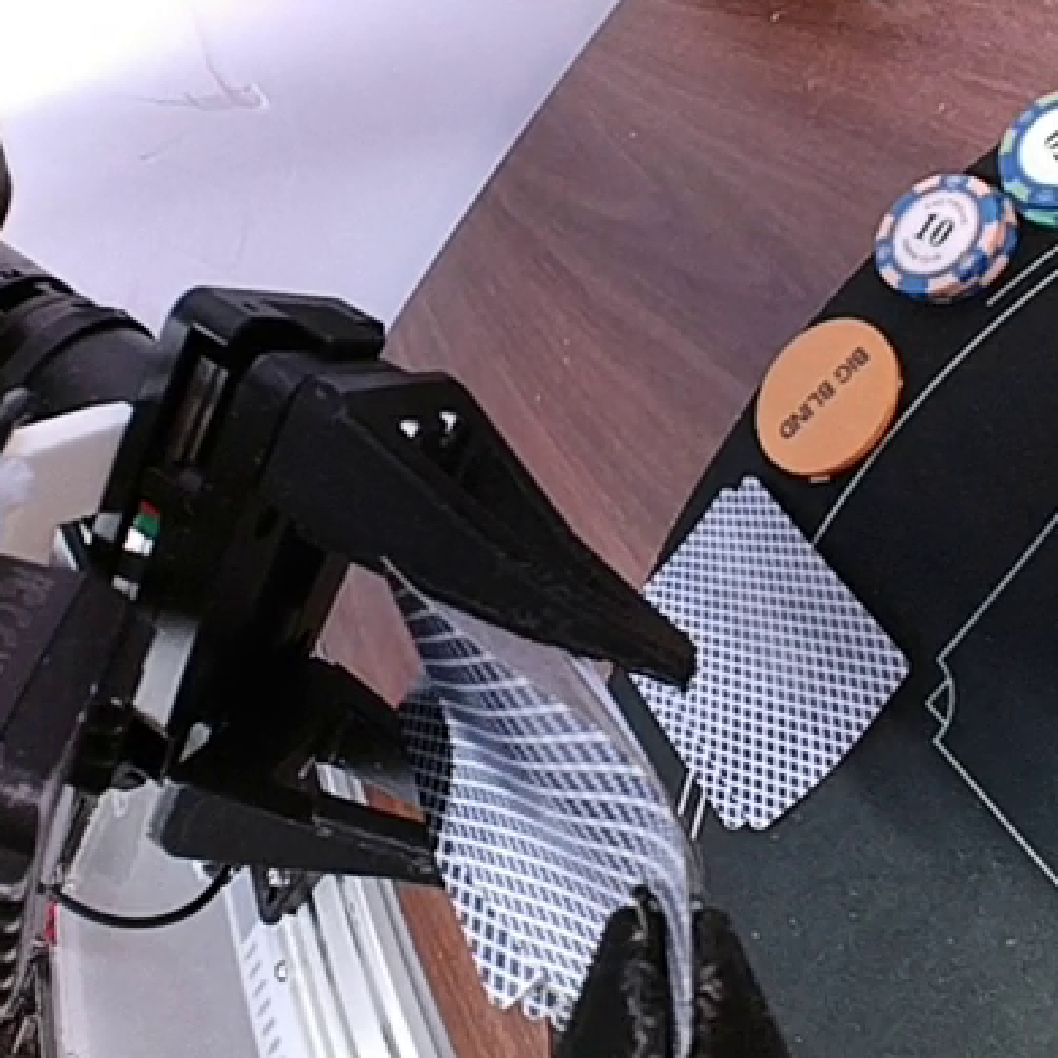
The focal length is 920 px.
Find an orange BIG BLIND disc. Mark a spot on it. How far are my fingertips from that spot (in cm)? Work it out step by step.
Where the fingertips would meet: pixel (671, 943), depth ≈ 9.2 cm
Orange BIG BLIND disc: pixel (834, 389), depth ≈ 26.1 cm
Forward = object depth - fingertip depth = 26.1 - 9.2 = 16.9 cm
Right of the fingertips ≈ 4.9 cm
Down from the fingertips ≈ -7.2 cm
Straight-line distance = √(forward² + right² + down²) = √(16.9² + 4.9² + (-7.2)²) = 19.0 cm
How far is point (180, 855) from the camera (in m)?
0.14
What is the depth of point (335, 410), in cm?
13.1
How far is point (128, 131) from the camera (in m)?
0.46
